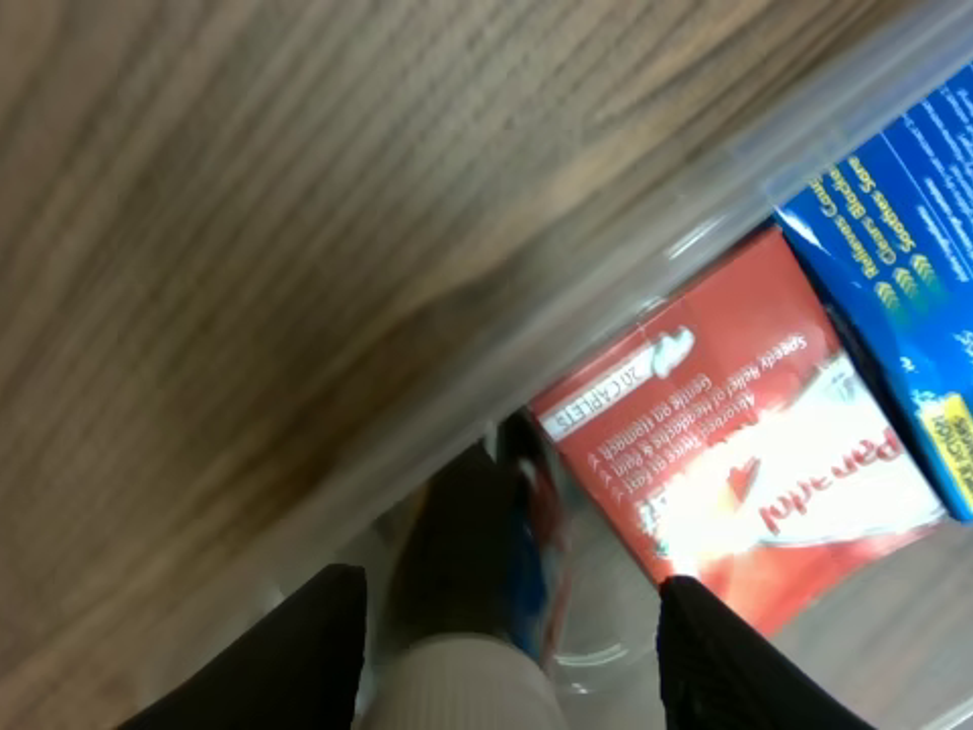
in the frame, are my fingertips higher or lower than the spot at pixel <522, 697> The fingertips are higher in the frame.
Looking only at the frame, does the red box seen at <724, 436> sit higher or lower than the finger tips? The red box seen at <724, 436> is higher in the frame.
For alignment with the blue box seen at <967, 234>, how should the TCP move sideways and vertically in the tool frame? 10.4 centimeters right and 3.5 centimeters up.
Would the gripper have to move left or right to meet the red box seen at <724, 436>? Right.
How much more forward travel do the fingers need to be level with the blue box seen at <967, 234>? 7.5 centimeters forward.
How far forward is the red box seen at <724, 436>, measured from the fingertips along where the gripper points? The red box seen at <724, 436>: 6.2 centimeters.
